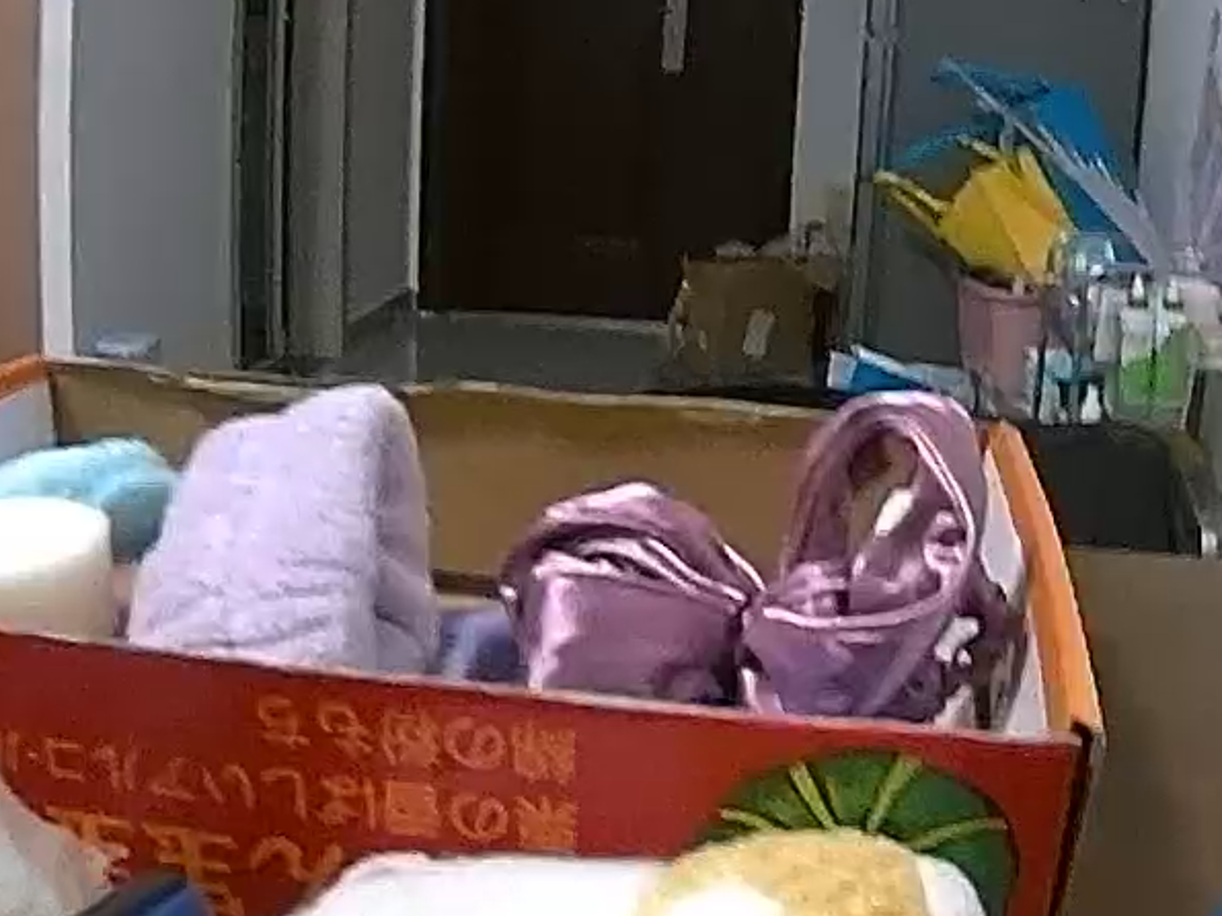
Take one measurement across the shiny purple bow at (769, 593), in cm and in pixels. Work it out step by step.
Physical size ≈ 10.2 cm
Endpoints: (526, 661), (983, 534)
Apparent size = √((983 - 526)² + (661 - 534)²) = 474 px
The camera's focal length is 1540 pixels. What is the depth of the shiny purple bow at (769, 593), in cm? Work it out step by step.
Depth = focal length · physical size / apparent size = 1540 · 10.2 / 474 = 33.1 cm
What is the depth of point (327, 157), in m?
3.889
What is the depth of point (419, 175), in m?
4.787
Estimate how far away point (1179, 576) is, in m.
0.563
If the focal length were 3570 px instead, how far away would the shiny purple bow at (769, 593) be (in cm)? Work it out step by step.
Depth = focal length · physical size / apparent size = 3570 · 10.2 / 474 = 76.8 cm
